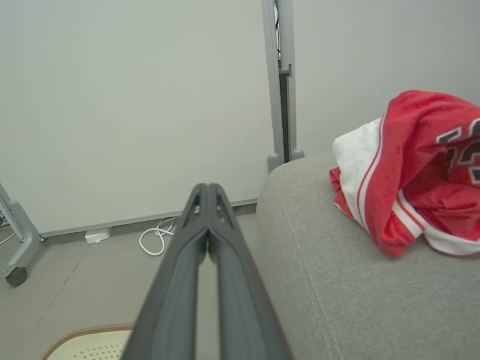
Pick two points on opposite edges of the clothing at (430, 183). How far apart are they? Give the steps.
Physical size ~ 15.3 cm
Endpoints: (430, 91), (430, 246)
Size in the image = 246 - 91 = 155 px
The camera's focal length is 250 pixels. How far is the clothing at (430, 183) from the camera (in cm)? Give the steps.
Distance = focal length * physical size / size in the image = 250 * 15.3 / 155 = 24.7 cm
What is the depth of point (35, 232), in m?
0.945
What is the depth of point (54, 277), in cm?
83.3
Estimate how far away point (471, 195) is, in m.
0.206
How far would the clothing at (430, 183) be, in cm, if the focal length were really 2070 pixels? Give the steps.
Distance = focal length * physical size / size in the image = 2070 * 15.3 / 155 = 204.3 cm
